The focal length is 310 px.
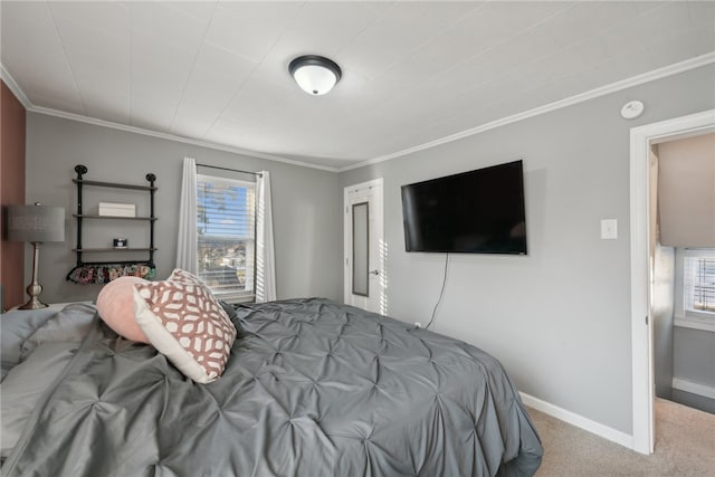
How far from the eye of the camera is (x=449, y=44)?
178 centimetres

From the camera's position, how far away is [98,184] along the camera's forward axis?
291cm

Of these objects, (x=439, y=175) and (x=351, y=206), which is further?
(x=351, y=206)

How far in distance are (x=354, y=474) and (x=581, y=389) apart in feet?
7.40

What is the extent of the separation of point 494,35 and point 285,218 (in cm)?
315

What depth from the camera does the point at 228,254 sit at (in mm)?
3789

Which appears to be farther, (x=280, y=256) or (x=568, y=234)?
(x=280, y=256)

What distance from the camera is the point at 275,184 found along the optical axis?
411cm

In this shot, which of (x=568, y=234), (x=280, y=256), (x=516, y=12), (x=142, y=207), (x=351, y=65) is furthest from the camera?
(x=280, y=256)

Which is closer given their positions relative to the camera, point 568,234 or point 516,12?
point 516,12

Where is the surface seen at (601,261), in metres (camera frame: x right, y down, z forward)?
(1.79, 0.17, 2.28)

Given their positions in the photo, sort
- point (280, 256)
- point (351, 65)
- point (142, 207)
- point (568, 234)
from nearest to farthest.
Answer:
point (351, 65) < point (568, 234) < point (142, 207) < point (280, 256)

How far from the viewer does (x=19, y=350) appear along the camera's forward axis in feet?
3.56

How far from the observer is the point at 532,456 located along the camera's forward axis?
1.66m

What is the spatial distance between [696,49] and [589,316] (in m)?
1.78

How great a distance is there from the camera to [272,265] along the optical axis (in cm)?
390

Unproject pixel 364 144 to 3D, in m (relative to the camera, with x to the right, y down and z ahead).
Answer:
(0.08, -1.08, 3.58)

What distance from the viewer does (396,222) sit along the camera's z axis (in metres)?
3.88

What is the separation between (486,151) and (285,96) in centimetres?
190

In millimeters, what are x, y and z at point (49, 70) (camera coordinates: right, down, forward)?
(-2046, -1114, 2068)

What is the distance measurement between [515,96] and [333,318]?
2.19 m

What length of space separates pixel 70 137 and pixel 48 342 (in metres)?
2.54

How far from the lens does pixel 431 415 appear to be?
1251 millimetres
